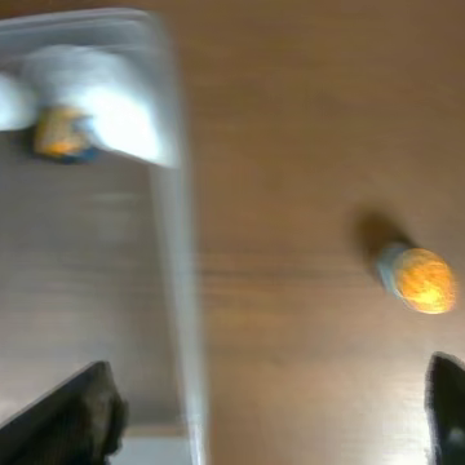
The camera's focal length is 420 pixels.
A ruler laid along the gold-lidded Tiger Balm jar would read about three inches.
